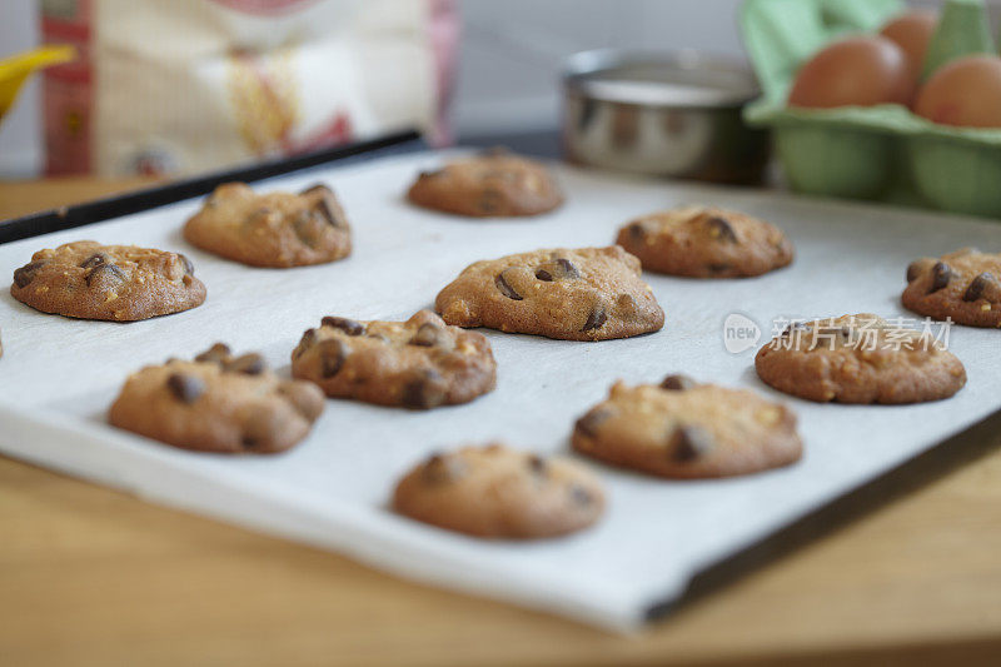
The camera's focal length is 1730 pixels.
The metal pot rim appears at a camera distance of 72.6 cm.
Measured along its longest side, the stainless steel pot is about 8.3 cm.
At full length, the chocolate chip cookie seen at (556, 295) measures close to 6.8 cm.
